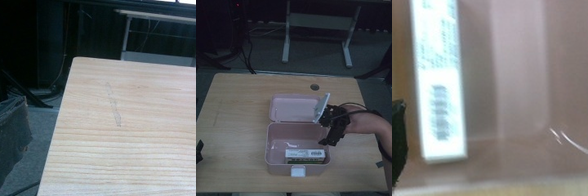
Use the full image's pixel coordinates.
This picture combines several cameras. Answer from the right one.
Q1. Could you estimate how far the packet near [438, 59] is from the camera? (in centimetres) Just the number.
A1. 18.4

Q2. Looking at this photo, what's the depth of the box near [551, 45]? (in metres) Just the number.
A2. 0.281

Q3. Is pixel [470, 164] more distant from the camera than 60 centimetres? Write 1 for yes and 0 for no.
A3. 0

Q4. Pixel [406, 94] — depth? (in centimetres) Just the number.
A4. 26.9

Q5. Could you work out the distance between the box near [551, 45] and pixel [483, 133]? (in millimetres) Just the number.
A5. 112

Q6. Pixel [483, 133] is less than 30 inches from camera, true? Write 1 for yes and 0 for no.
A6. 1

